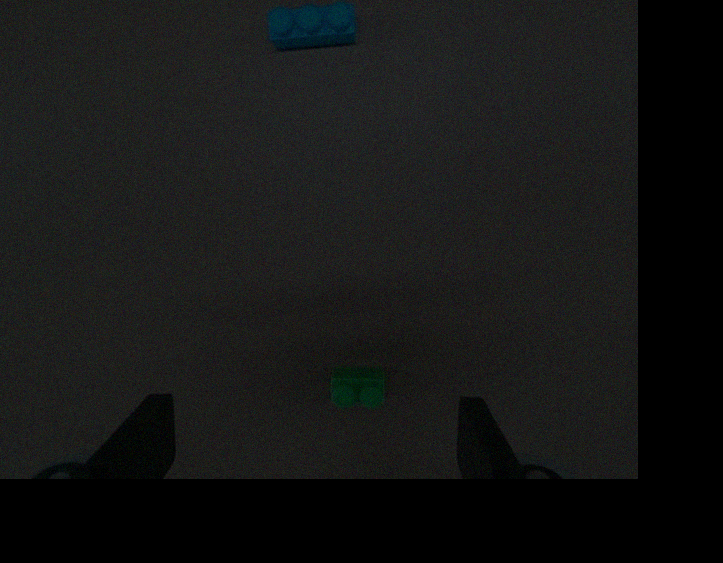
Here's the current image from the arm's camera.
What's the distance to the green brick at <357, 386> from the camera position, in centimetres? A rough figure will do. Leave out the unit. 56
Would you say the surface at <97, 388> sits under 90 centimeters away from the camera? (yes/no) yes
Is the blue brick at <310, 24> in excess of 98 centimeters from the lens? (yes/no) no
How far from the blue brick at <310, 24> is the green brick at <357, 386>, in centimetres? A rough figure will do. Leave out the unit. 40
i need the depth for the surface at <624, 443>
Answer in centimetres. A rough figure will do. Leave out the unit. 59
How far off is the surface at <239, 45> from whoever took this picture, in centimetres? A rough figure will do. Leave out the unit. 56
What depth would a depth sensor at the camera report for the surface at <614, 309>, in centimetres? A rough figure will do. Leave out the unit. 57
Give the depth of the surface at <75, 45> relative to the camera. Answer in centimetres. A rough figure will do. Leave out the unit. 57
